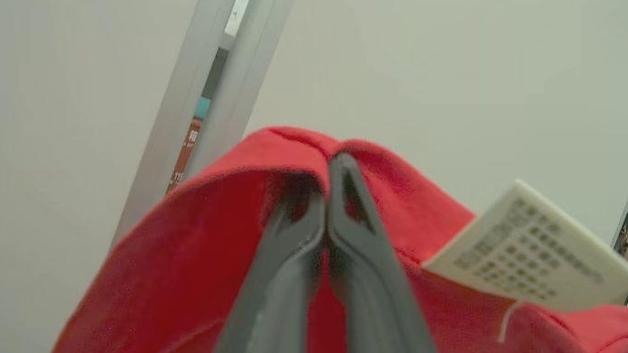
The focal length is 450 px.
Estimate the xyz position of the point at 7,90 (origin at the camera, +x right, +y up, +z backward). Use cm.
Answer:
(-23.8, 6.7, -33.6)

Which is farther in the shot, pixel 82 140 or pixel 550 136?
pixel 550 136

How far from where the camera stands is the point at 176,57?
388 mm

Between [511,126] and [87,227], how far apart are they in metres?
0.585

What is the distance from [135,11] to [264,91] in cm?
13.9

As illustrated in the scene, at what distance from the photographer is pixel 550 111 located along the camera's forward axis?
0.719m

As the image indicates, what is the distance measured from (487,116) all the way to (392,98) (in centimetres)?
18.5

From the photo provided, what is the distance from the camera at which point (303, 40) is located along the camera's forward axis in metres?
0.449

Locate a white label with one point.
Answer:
[533,251]

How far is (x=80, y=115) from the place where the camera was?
0.365 meters

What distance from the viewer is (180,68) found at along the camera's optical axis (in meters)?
0.392

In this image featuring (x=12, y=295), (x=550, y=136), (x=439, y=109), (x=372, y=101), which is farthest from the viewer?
(x=550, y=136)

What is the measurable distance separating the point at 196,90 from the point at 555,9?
1.852ft

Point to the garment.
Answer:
(138, 323)

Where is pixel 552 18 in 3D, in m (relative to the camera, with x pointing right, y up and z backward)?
(0.363, 0.240, -0.659)

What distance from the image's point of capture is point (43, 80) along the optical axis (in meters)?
0.345

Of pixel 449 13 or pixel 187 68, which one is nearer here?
pixel 187 68

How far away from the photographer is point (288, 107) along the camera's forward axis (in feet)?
1.512

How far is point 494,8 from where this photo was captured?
0.586 m
